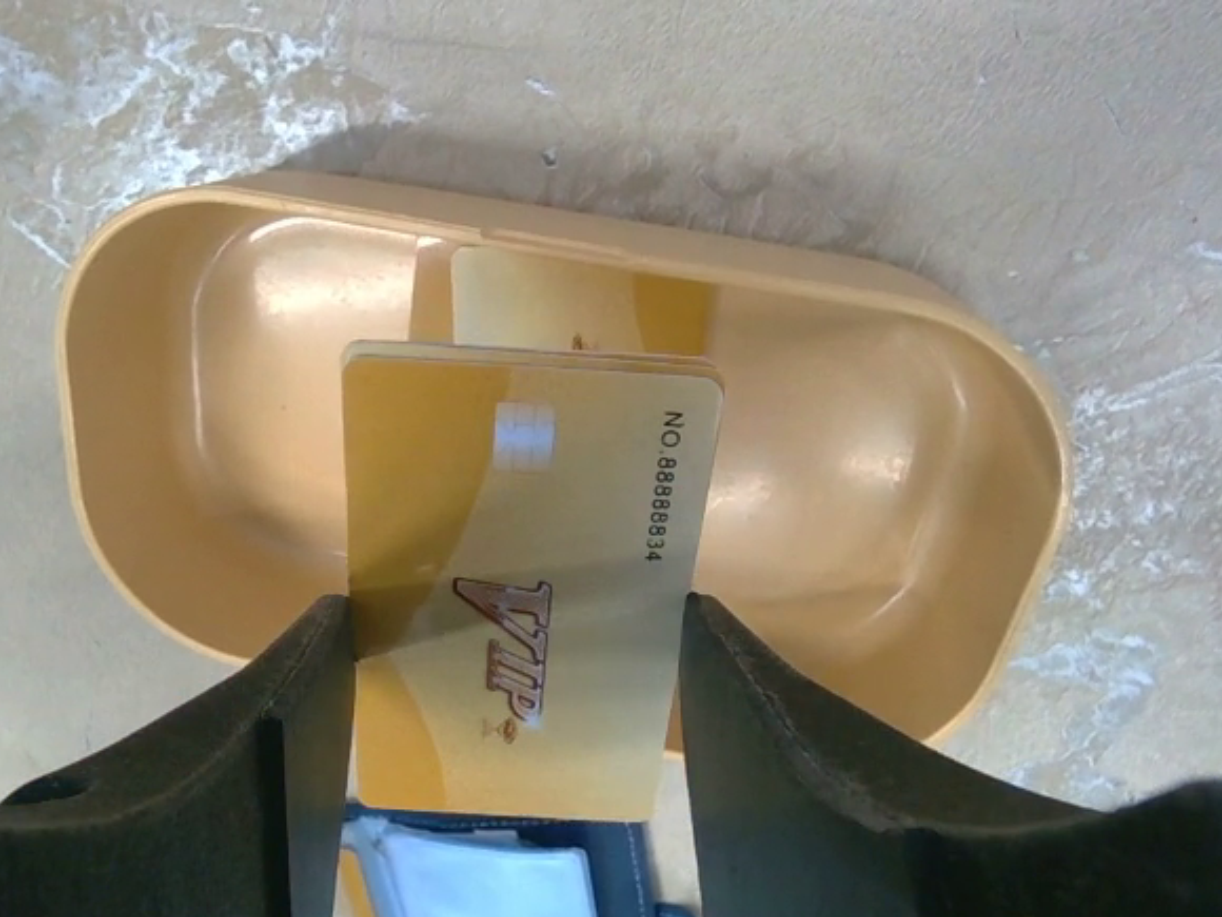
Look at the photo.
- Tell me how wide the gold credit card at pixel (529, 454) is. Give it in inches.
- approx. 2.1 in
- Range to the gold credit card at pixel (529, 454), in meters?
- approx. 0.133 m
